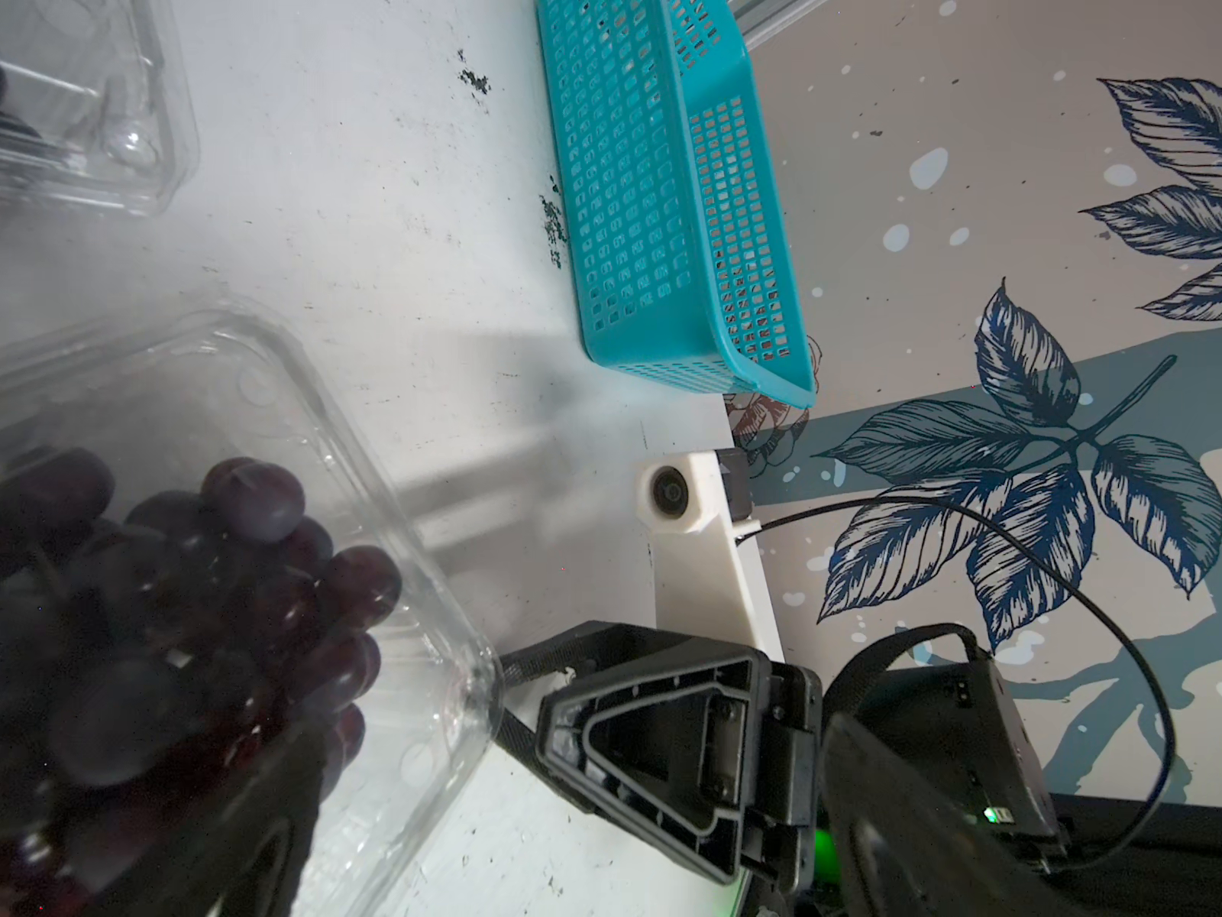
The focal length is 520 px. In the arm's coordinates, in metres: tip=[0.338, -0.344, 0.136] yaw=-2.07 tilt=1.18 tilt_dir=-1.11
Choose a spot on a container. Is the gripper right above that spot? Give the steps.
Container: at (176, 396)
Where the gripper would land: (256, 715)
Gap right in the picture ≈ -0.043 m
Gap up in the picture ≈ 0.083 m
Picture right, in the arm's axes = (cos(yaw), sin(yaw)) = (cos(-2.07), sin(-2.07)) = (-0.479, -0.878)
Picture up, in the arm's axes = (-sin(yaw), cos(yaw)) = (0.878, -0.479)
Move = gap right · picture right + gap up · picture up = -0.043 · (-0.479, -0.878) + 0.083 · (0.878, -0.479) = (0.093, -0.002) m
Goal = tip + move = (0.338, -0.344) + (0.093, -0.002) = (0.431, -0.346) m
Distance to move = √(0.093² + (-0.002)²) = 0.093 m
Lined up (within 0.02 m)? 0.093 ≥ 0.02, so no
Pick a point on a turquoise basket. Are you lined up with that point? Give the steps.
Turquoise basket: at (680, 259)
Where the gripper would land: (256, 715)
Gap right in the picture ≈ 0.139 m
Gap up in the picture ≈ 0.213 m
Picture right, in the arm's axes = (cos(yaw), sin(yaw)) = (cos(-2.07), sin(-2.07)) = (-0.479, -0.878)
Picture up, in the arm's axes = (-sin(yaw), cos(yaw)) = (0.878, -0.479)
Move = gap right · picture right + gap up · picture up = 0.139 · (-0.479, -0.878) + 0.213 · (0.878, -0.479) = (0.120, -0.224) m
Goal = tip + move = (0.338, -0.344) + (0.120, -0.224) = (0.458, -0.568) m
Distance to move = √(0.120² + (-0.224)²) = 0.254 m
Lined up (within 0.02 m)? 0.254 ≥ 0.02, so no
